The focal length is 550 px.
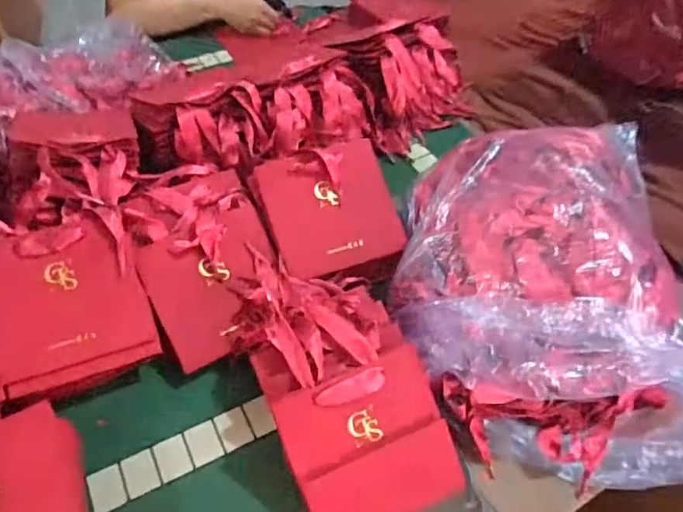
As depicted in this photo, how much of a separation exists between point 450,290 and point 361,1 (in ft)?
2.305

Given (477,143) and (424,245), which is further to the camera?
(477,143)

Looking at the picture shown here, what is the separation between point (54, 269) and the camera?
518mm

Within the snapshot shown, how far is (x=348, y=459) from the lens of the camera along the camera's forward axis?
472mm

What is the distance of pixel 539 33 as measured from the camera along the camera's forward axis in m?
1.108

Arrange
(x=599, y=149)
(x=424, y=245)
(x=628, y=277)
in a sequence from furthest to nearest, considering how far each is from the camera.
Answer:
(x=599, y=149)
(x=424, y=245)
(x=628, y=277)

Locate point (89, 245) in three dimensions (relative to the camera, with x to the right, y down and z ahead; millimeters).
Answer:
(-249, -10, 531)

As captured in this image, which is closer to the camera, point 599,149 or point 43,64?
point 599,149

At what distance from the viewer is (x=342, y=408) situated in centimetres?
47.2

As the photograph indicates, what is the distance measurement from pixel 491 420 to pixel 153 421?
338 millimetres

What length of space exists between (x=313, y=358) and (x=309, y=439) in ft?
0.221

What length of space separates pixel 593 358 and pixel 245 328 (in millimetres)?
326

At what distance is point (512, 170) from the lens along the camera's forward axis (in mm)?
585

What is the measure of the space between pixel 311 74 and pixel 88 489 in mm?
544

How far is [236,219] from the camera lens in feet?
1.958

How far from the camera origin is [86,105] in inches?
29.58

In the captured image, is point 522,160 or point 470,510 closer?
point 470,510

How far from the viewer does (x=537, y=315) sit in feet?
1.558

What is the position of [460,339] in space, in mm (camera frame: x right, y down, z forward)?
(104, 73, 486)

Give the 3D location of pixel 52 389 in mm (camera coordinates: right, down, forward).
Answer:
(-271, 125, 502)

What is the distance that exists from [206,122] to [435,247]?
32.9 centimetres

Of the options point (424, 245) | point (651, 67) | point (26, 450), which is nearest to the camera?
point (26, 450)

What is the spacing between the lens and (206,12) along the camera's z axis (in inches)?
37.85
